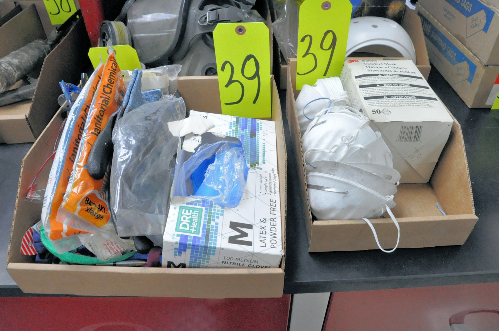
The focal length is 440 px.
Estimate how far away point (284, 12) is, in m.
0.829
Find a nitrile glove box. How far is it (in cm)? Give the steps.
Location: (228, 225)
Edge pixels: (214, 267), (247, 119)
Apparent size = sqrt((247 - 214)**2 + (267 - 119)**2) = 152 px
Real size ~ 17.6 cm
Distance = focal length * real size / apparent size = 440 * 17.6 / 152 = 50.9 cm
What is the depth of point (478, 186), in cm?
63.9
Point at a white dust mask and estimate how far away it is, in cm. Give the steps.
Location: (353, 175)
Edge pixels: (308, 163), (396, 188)
Apparent size = sqrt((396 - 308)**2 + (188 - 163)**2) = 91 px
Real size ~ 11.2 cm
Distance = focal length * real size / apparent size = 440 * 11.2 / 91 = 54.2 cm
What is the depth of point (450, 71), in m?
0.820
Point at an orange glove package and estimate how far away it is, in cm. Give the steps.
Location: (88, 189)
Edge pixels: (87, 247), (111, 48)
Apparent size = sqrt((111 - 87)**2 + (247 - 48)**2) = 200 px
Real size ~ 22.9 cm
Distance = focal length * real size / apparent size = 440 * 22.9 / 200 = 50.4 cm
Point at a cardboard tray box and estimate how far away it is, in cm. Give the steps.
Location: (140, 275)
Edge pixels: (7, 259), (284, 208)
Apparent size = sqrt((284 - 7)**2 + (259 - 208)**2) = 282 px
Real size ~ 32.4 cm
Distance = focal length * real size / apparent size = 440 * 32.4 / 282 = 50.6 cm
